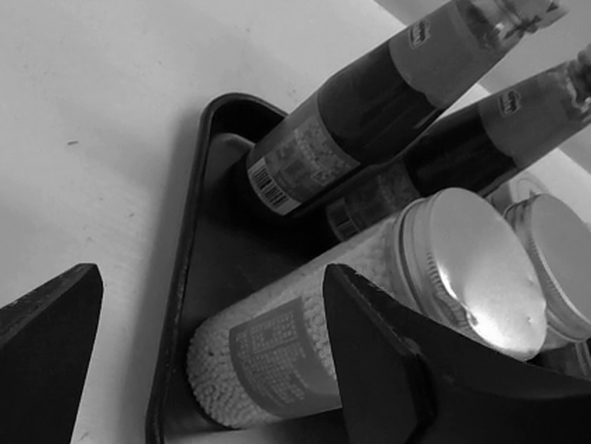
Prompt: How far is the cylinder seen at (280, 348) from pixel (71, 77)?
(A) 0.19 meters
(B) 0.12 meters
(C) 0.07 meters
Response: A

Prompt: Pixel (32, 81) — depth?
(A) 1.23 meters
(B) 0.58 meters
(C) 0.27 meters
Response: C

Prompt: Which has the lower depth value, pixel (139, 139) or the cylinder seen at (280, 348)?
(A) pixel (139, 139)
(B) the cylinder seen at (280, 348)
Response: B

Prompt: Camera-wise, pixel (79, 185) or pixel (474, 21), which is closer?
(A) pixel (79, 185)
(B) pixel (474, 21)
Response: B

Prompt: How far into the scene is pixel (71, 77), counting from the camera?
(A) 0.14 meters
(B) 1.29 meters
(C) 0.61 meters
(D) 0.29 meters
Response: D

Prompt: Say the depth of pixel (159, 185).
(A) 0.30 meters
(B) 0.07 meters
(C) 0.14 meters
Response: A

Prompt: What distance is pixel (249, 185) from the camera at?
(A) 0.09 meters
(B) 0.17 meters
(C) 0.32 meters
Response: C

